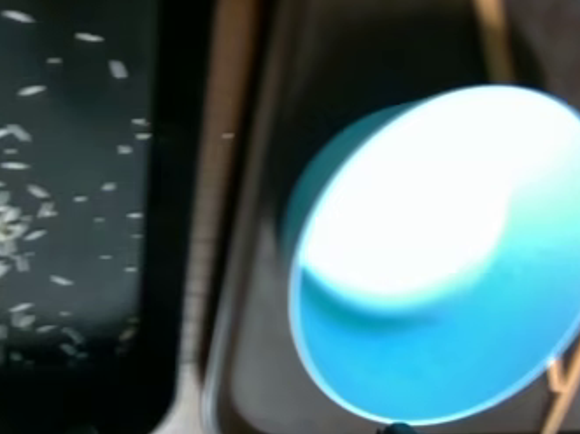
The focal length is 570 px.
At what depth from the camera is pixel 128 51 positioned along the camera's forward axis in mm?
181

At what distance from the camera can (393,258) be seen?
9.42 inches

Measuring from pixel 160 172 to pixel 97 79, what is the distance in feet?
0.117

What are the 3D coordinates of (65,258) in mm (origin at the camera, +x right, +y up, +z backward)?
(-79, -14, -194)

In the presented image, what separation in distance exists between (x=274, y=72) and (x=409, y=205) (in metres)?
0.079

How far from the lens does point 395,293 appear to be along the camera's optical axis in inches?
9.63

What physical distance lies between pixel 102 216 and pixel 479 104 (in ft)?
0.440

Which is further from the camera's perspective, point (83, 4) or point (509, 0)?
point (509, 0)

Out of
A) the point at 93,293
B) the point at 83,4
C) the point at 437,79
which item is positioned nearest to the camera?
the point at 83,4

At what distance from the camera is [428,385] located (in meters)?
0.224

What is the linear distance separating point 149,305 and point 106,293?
0.017 metres

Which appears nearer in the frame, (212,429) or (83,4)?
(83,4)

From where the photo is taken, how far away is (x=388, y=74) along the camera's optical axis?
21.4 centimetres

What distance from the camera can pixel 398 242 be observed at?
23.8 centimetres

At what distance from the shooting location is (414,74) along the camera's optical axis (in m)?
0.218

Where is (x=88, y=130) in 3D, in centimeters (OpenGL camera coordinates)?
(-6.7, 2.9, -18.4)

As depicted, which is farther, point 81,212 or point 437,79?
point 437,79

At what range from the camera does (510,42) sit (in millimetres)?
227

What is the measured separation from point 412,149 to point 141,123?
10.4 cm

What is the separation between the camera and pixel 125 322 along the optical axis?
209mm

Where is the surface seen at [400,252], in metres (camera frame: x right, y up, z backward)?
(0.045, -0.015, -0.240)

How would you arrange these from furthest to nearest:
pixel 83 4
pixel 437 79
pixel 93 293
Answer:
pixel 437 79 → pixel 93 293 → pixel 83 4

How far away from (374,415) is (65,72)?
0.155 metres
